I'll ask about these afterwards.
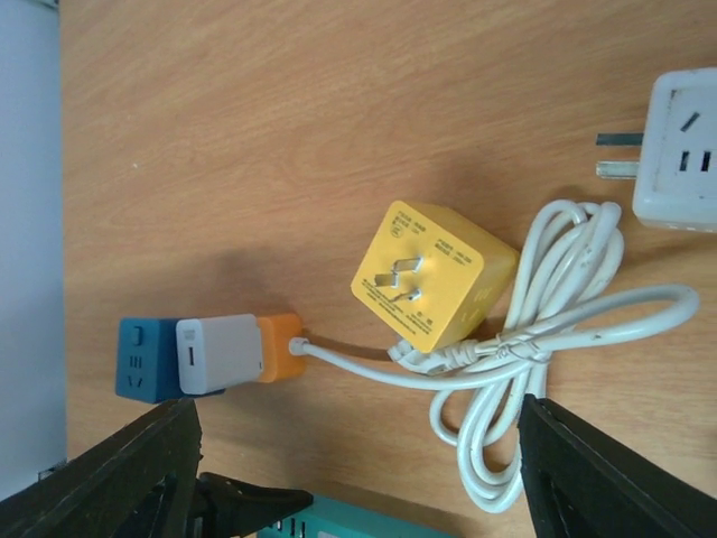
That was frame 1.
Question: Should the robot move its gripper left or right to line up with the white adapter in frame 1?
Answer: left

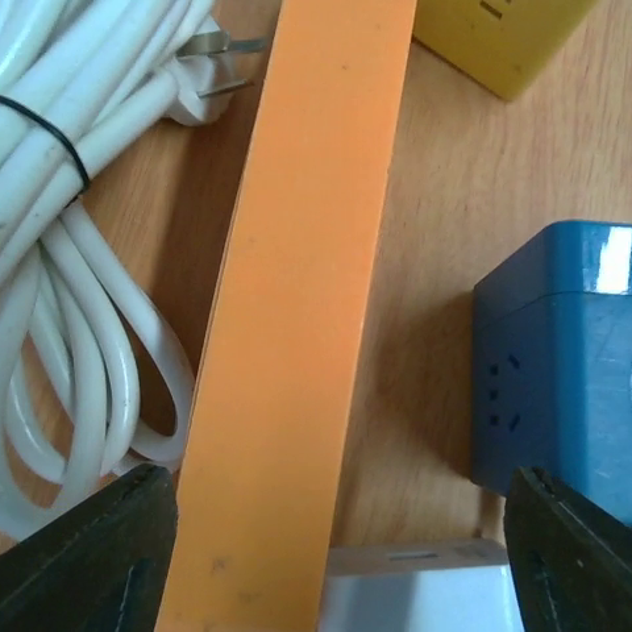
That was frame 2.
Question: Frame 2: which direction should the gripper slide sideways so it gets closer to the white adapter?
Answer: right

